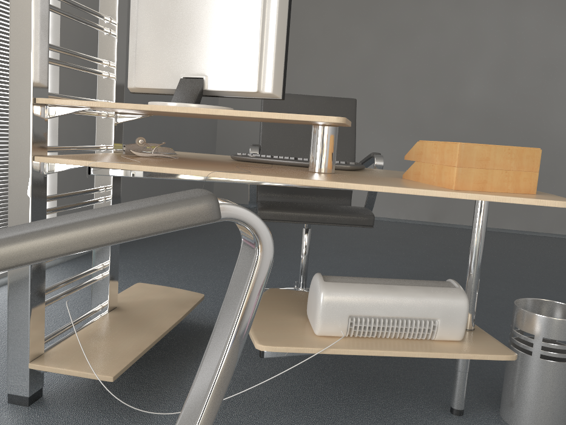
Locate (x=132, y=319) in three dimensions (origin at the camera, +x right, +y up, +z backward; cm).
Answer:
(-55, -39, -195)

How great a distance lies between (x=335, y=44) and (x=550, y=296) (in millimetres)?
3521

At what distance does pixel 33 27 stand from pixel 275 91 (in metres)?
0.67

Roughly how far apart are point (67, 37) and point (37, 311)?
2.01 metres

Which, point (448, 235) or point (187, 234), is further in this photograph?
point (448, 235)

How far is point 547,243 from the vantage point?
5.15 metres

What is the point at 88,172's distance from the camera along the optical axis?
145 cm

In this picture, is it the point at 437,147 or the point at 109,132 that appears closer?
the point at 437,147

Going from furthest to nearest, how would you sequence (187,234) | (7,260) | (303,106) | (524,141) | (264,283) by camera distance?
1. (524,141)
2. (187,234)
3. (303,106)
4. (264,283)
5. (7,260)

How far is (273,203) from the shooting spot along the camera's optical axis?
2280 millimetres

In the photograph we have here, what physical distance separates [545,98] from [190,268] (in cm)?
414

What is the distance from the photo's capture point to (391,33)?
5.59 m

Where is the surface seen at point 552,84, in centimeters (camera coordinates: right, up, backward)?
(269, 128, -540)

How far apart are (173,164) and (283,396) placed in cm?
83

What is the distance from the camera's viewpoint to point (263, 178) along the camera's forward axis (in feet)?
4.42

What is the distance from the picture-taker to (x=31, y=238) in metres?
0.36

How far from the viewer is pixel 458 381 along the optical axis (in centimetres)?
170

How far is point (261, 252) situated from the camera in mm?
434

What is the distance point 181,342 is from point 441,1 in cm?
473

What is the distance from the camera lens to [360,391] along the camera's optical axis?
1.82 meters

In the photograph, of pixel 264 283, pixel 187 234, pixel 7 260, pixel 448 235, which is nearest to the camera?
pixel 7 260

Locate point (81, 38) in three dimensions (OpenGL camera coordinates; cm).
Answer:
(-120, 103, -316)

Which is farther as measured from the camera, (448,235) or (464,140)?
(464,140)
